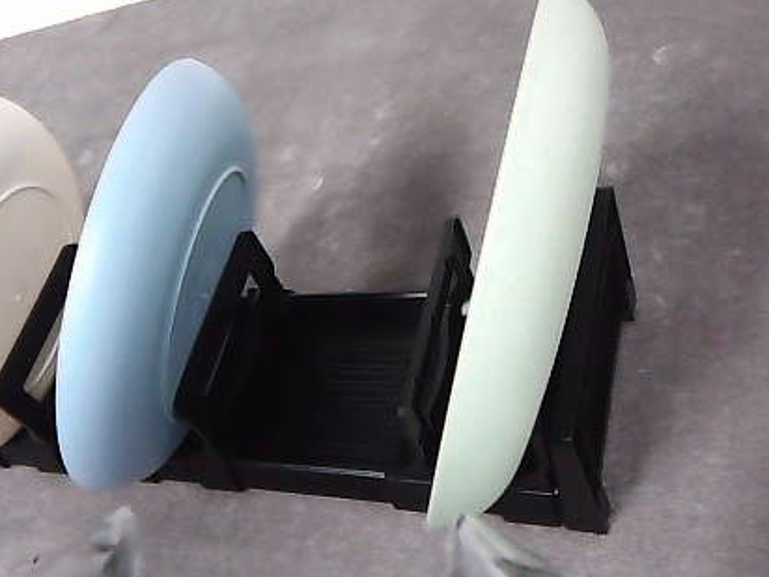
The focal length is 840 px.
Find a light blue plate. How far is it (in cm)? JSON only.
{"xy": [174, 198], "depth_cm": 31.6}
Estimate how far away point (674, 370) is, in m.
0.372
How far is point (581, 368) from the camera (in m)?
0.300
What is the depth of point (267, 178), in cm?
57.2
